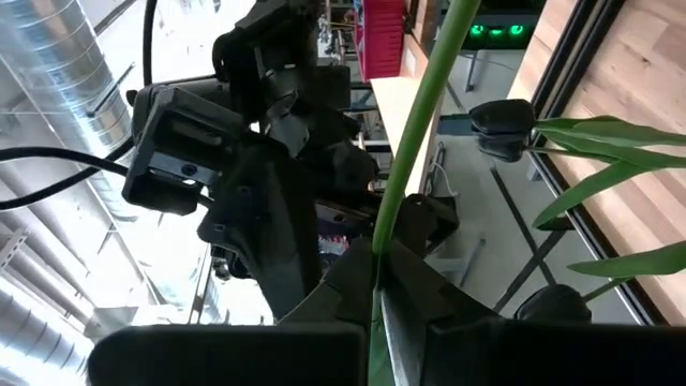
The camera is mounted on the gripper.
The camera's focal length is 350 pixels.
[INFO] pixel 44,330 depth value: 221.9 centimetres
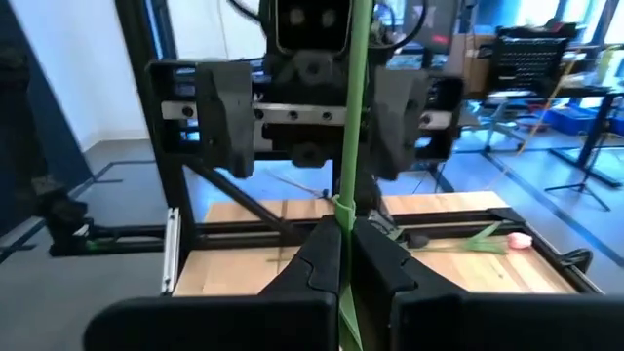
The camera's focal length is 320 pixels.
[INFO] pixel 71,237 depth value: 65.1 centimetres
